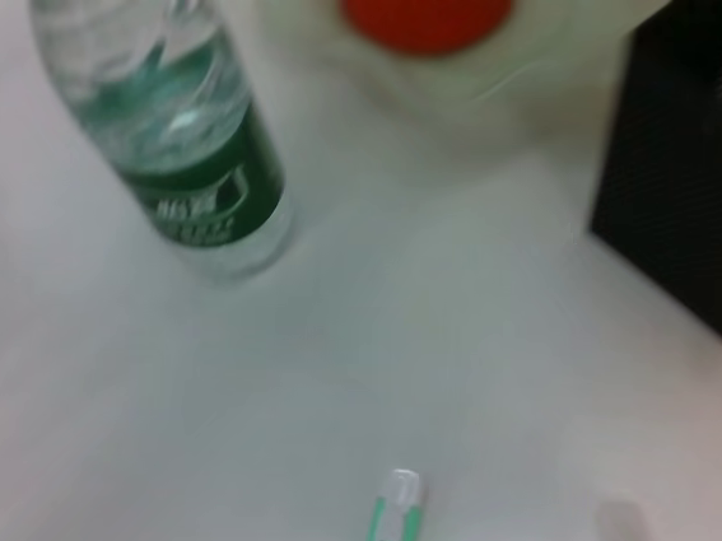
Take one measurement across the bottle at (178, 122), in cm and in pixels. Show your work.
True size ≈ 5.4 cm
Endpoints: (102, 153), (251, 93)
Apparent size = √((251 - 102)² + (153 - 93)²) = 161 px
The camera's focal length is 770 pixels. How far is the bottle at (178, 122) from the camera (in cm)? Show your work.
Distance = focal length × true size / apparent size = 770 × 5.4 / 161 = 25.8 cm
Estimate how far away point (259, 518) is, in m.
0.280
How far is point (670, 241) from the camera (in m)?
0.273
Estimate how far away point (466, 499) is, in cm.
27.3
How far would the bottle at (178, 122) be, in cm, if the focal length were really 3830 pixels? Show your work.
Distance = focal length × true size / apparent size = 3830 × 5.4 / 161 = 128.5 cm
